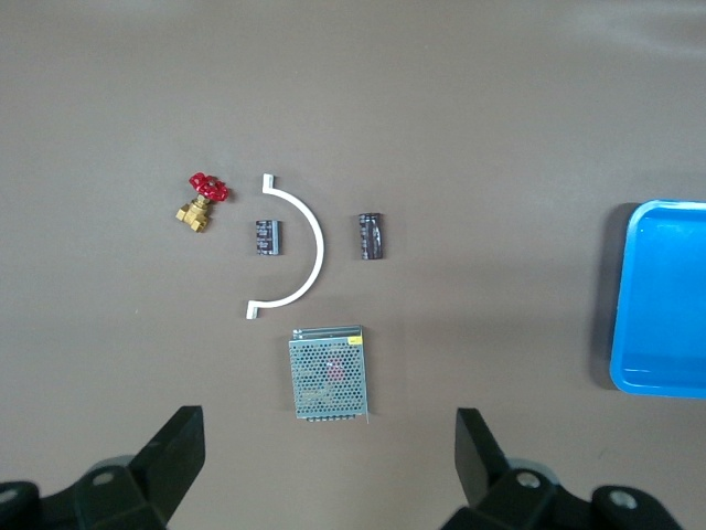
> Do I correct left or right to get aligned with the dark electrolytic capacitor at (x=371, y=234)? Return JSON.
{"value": "right"}
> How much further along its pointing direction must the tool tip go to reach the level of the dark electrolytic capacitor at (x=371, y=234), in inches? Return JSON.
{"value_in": 16.5}
